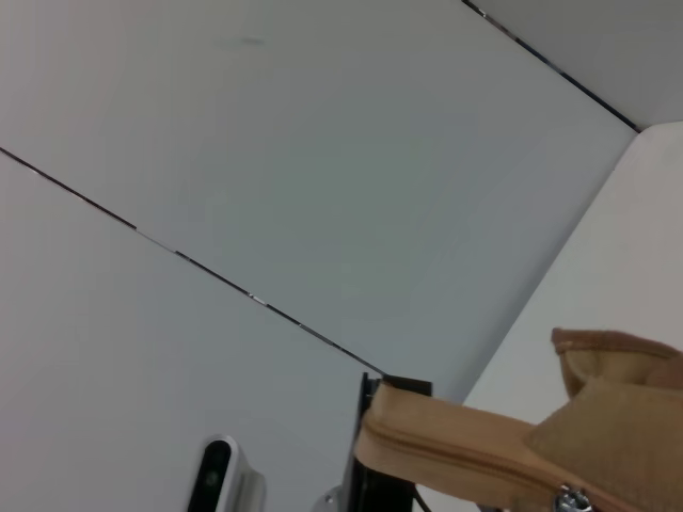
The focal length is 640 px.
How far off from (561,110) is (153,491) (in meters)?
0.641

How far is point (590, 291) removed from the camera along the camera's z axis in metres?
0.658

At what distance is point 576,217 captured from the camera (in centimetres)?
76.8

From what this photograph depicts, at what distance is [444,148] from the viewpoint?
0.734 m

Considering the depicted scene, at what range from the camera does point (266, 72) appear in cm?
69.4

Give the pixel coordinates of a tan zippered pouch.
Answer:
[469,444]

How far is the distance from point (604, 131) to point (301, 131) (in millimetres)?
351

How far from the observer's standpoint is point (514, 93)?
0.734 m

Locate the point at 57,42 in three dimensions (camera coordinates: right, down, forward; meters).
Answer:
(-0.296, -0.219, 0.662)

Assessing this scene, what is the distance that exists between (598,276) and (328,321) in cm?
29.6

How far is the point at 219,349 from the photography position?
735 millimetres

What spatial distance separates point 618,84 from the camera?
2.265 feet

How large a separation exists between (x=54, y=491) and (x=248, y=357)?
0.261 m

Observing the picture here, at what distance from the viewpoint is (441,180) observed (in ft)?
2.426

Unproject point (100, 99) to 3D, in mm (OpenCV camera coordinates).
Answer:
(-257, -164, 677)
